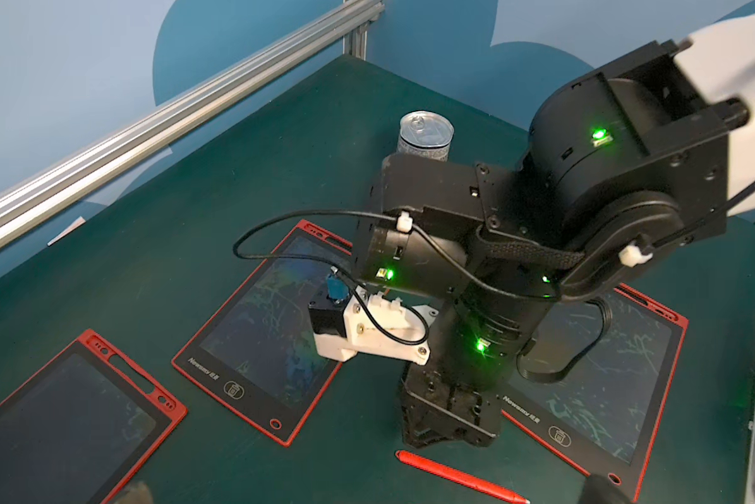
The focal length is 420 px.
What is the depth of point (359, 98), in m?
0.699
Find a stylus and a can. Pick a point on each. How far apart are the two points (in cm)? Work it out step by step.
Stylus: pixel (425, 463), depth ≈ 36.9 cm
Can: pixel (425, 129), depth ≈ 56.4 cm
Gap across the image ≈ 32.2 cm
Depth gap = 56.4 - 36.9 = 19.5 cm
Distance = √(gap across the image² + depth gap²) = √(32.2² + 19.5²) = 37.6 cm
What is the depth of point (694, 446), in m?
0.394
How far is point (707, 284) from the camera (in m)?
0.511
